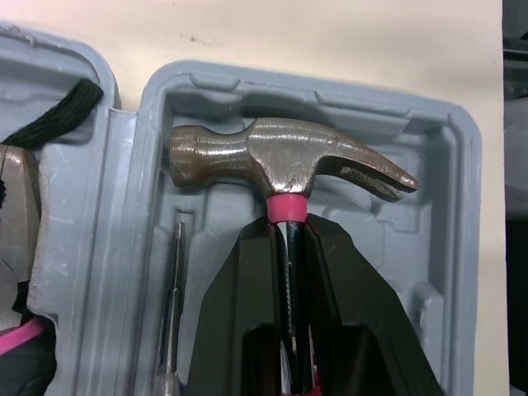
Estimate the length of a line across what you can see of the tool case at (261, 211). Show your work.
Physical size ~ 15.2 cm
Opposite edges: (42, 209), (478, 213)
Size in the image = sqrt((478 - 42)**2 + (213 - 209)**2) = 436 px
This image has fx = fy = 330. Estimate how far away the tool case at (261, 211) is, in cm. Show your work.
Distance = focal length * physical size / size in the image = 330 * 15.2 / 436 = 11.5 cm
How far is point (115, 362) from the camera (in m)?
0.107
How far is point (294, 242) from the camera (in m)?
0.091
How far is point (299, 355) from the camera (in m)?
0.079
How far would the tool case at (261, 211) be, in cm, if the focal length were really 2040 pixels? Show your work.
Distance = focal length * physical size / size in the image = 2040 * 15.2 / 436 = 71.1 cm
